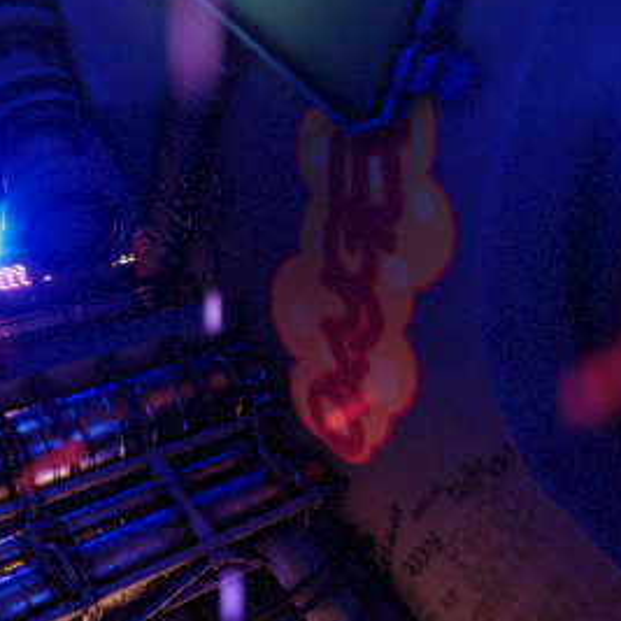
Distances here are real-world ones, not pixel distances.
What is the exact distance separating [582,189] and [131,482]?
11937mm

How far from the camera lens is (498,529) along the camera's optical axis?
12.3 metres

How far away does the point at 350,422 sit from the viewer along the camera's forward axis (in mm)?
14583

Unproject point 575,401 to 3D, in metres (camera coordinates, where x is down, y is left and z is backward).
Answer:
(1.61, -4.32, -12.84)

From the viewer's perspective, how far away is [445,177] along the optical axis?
11.9 metres

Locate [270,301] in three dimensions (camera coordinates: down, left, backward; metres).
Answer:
(-0.10, 0.88, -15.70)

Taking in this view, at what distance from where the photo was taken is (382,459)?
14.1m

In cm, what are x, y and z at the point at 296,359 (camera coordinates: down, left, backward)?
(109, 34, -1545)

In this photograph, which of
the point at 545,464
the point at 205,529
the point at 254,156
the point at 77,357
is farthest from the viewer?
the point at 254,156

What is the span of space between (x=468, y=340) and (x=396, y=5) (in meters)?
4.84

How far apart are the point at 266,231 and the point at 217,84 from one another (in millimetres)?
2990

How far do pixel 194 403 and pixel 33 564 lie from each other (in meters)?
4.55

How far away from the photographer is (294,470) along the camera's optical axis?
1479 centimetres

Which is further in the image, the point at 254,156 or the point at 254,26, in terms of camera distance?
the point at 254,156

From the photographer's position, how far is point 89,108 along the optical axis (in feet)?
51.3

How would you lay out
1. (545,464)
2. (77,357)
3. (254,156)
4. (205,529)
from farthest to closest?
(254,156) > (77,357) > (205,529) > (545,464)

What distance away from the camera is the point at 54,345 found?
557 inches

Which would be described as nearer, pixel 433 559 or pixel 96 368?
pixel 433 559

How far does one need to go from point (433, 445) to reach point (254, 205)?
5995 millimetres

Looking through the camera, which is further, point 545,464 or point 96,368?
point 96,368

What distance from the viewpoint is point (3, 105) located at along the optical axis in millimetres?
15144

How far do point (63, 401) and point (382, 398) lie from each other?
599 cm

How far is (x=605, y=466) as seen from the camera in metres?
12.3
